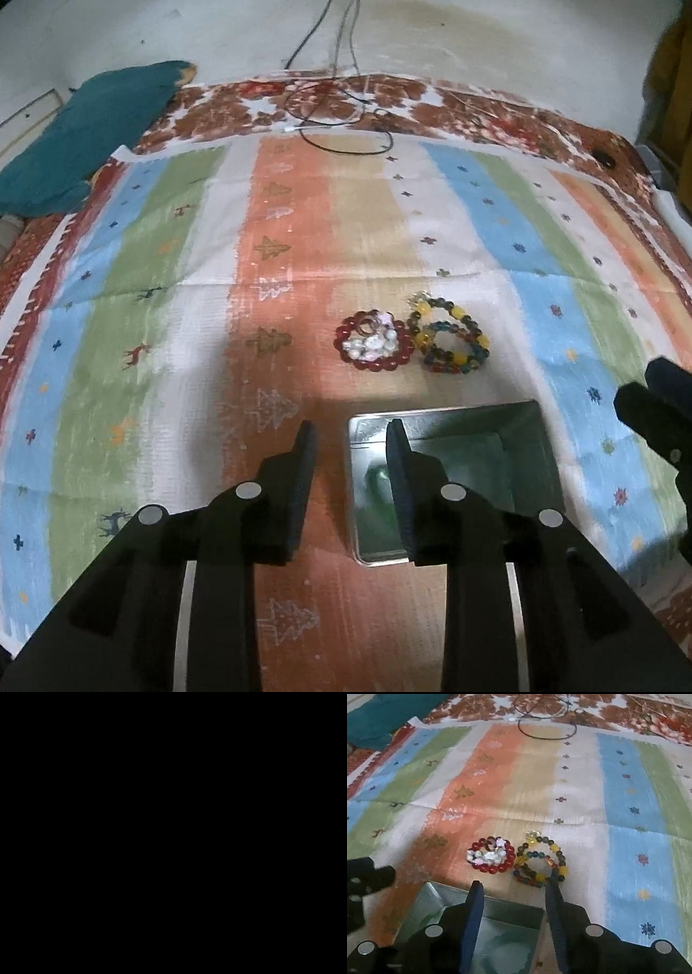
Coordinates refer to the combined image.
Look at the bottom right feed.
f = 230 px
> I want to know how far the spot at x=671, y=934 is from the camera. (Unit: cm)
23.5 centimeters.
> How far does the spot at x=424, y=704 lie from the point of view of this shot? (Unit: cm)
It's about 75.7 centimeters away.
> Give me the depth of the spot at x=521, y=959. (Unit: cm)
The camera is 23.5 centimeters from the spot at x=521, y=959.
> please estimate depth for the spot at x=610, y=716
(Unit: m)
It's roughly 0.688 meters from the lens.
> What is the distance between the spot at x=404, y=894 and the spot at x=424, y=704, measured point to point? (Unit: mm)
~792 millimeters
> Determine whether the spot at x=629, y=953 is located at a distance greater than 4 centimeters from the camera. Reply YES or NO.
YES
